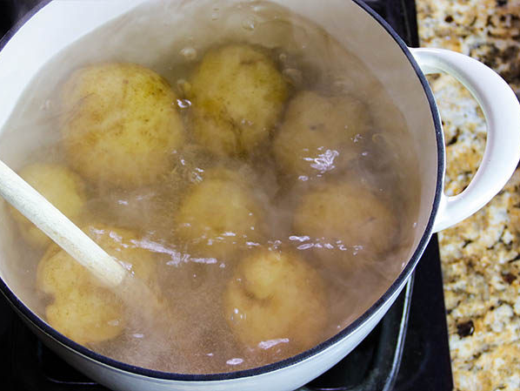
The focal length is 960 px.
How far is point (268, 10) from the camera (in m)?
0.632
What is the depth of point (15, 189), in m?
0.466
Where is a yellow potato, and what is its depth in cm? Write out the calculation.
Pixel: (121, 124)
Edge pixels: (84, 68), (157, 181)
Size in the image = √((157 - 84)² + (181 - 68)²) = 135 px
Actual size ≈ 8.4 cm
Distance = focal length · actual size / size in the image = 960 · 8.4 / 135 = 59.7 cm
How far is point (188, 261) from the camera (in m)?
0.564
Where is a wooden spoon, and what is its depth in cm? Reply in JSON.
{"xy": [33, 206], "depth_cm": 47.9}
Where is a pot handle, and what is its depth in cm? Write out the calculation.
Pixel: (497, 131)
Edge pixels: (471, 58), (485, 203)
Size in the image = √((485 - 471)² + (203 - 58)²) = 146 px
Actual size ≈ 7.5 cm
Distance = focal length · actual size / size in the image = 960 · 7.5 / 146 = 49.3 cm
